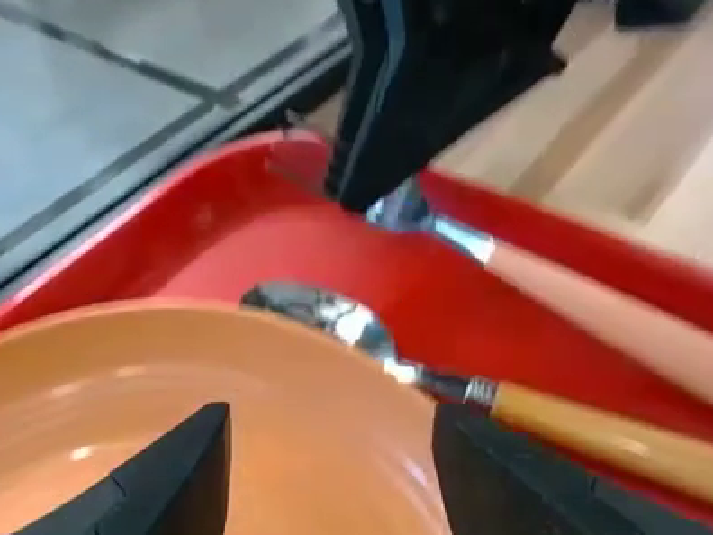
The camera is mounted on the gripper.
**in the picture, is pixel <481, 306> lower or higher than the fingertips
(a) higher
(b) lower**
a

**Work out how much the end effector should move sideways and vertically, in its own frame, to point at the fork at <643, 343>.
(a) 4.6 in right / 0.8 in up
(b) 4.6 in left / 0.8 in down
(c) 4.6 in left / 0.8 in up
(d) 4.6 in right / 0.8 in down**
d

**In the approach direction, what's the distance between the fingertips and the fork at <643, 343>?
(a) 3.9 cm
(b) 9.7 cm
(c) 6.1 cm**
b

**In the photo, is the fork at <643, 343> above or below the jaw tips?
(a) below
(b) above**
b

